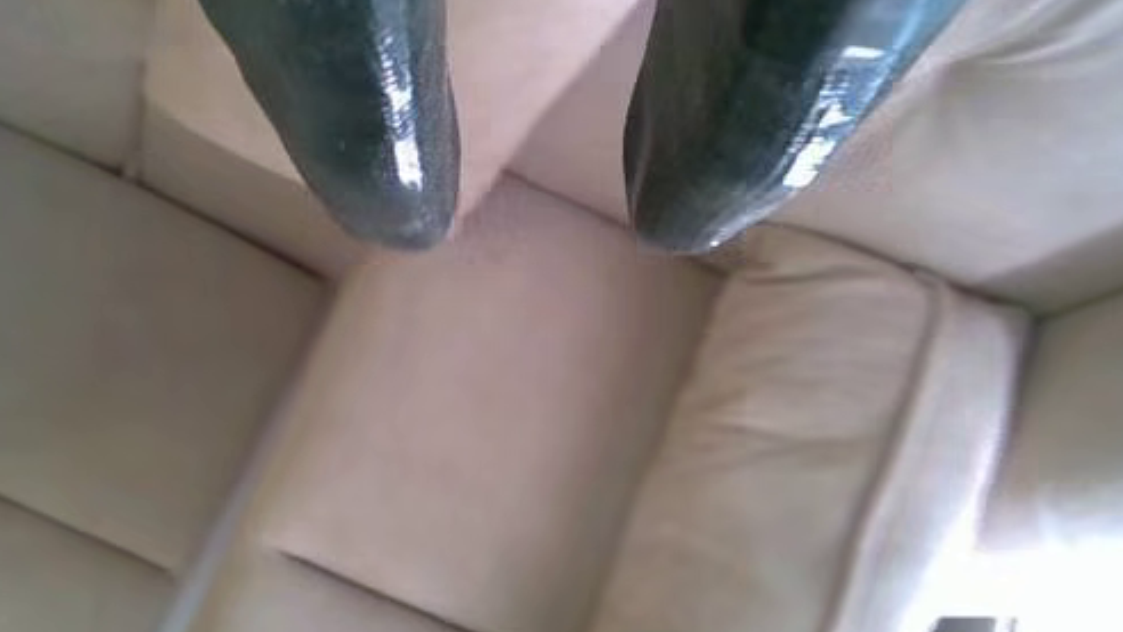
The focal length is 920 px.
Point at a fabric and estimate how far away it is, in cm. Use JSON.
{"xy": [816, 482], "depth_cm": 77.7}
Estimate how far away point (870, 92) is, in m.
0.066
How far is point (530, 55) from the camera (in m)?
0.495
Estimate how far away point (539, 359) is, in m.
0.849
